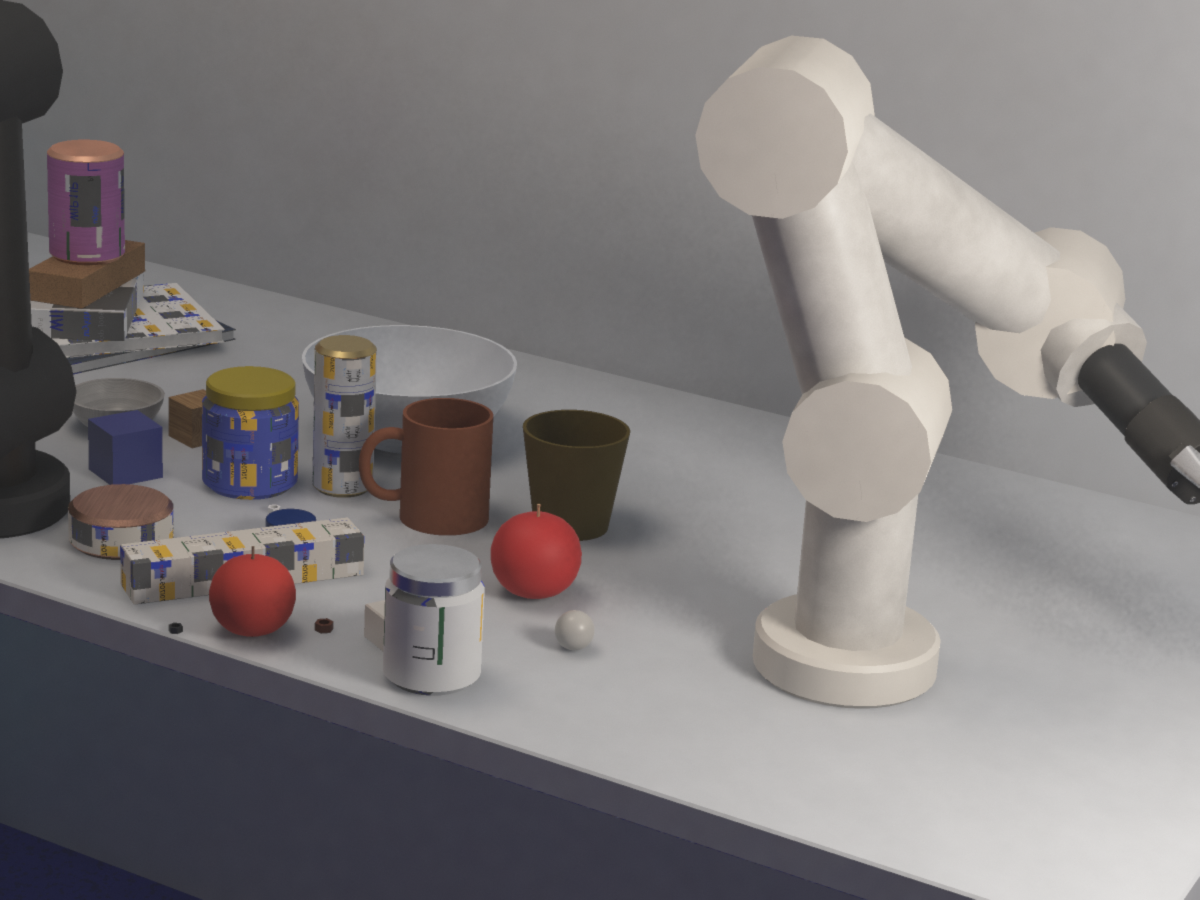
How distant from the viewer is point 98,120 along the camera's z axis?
2.759 meters

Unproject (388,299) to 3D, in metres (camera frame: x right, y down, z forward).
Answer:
(-0.222, -0.158, 2.634)

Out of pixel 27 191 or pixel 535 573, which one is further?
pixel 27 191

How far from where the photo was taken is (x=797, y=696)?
1.868 metres

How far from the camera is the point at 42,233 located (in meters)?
2.848

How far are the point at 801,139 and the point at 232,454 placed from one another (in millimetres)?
651

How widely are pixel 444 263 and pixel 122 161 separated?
344mm

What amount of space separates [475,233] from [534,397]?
8.33 inches

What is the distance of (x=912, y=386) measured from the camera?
1804 mm

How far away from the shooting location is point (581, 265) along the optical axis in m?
2.503

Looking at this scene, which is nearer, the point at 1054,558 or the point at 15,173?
the point at 15,173

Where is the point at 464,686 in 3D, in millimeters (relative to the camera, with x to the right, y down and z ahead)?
(-100, 174, 1840)

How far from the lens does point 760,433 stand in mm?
2388

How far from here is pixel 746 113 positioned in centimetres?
173.3

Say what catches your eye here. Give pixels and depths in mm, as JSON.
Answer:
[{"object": "bowl", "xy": [116, 398], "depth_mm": 2329}, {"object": "cup", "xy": [575, 466], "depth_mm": 2084}]

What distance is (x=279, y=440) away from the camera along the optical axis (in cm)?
214.9

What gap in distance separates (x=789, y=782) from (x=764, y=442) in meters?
0.665
